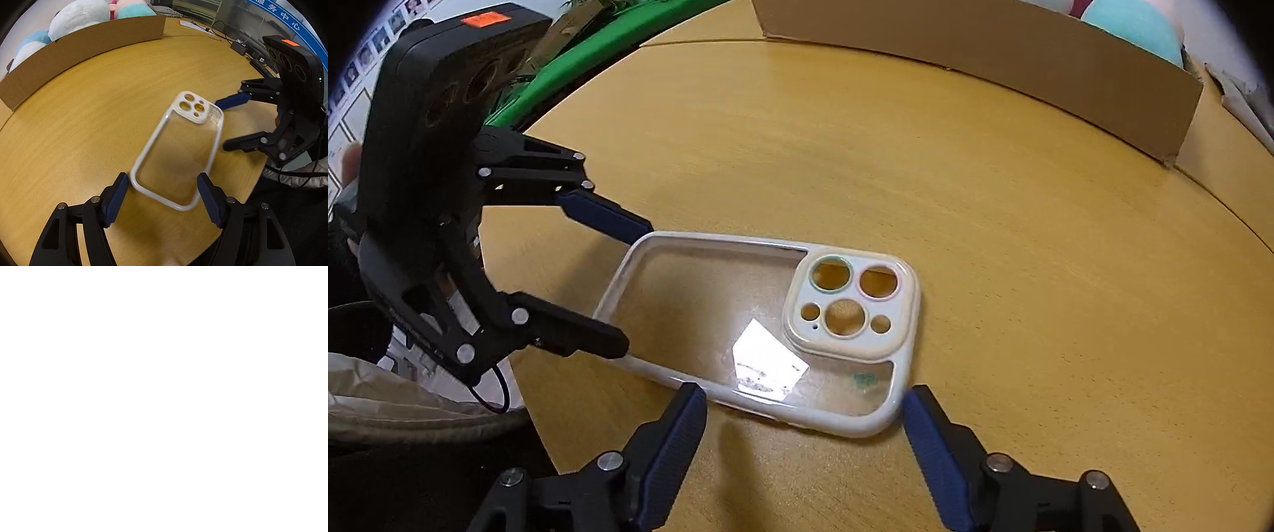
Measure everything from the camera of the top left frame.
Okay, the cardboard box at (81,53) versus the round wooden table at (81,122): which one's closer to the camera? Return JSON.
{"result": "round wooden table"}
How far is the power adapter at (237,47) from me, looking through this camera in inches? Return JSON.
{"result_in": 14}
I need to know: is the spot at pixel (115,66) over 4 inches from the camera? Return JSON.
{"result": true}
